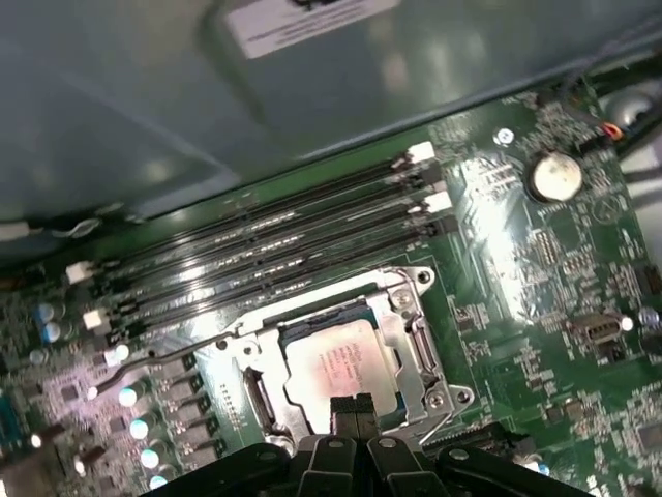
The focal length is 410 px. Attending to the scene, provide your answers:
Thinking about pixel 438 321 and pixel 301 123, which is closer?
pixel 301 123

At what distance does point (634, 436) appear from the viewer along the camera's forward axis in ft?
0.591

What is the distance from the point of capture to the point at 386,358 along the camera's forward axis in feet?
0.573

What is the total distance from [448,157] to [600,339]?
97mm

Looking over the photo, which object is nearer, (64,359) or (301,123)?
(301,123)

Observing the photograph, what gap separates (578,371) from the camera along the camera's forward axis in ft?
0.590

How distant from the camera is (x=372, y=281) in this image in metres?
0.178

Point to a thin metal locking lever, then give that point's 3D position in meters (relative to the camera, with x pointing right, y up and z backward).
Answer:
[171,357], at (-0.069, -0.046, -0.179)

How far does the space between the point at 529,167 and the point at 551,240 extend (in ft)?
0.110

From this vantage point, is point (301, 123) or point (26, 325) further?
point (26, 325)

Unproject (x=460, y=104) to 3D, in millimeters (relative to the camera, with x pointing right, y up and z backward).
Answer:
(55, 62, -171)

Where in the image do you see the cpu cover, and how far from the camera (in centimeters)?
[413,347], 17.5 centimeters

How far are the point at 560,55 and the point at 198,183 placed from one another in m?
0.146

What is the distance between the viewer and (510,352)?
0.180m

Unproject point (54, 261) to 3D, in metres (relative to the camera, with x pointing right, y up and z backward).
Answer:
(-0.124, -0.004, -0.184)

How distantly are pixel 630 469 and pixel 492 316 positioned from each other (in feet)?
0.303

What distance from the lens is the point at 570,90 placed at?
6.90 inches

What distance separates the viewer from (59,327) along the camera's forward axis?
0.180 metres

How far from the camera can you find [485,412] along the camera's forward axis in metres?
0.181
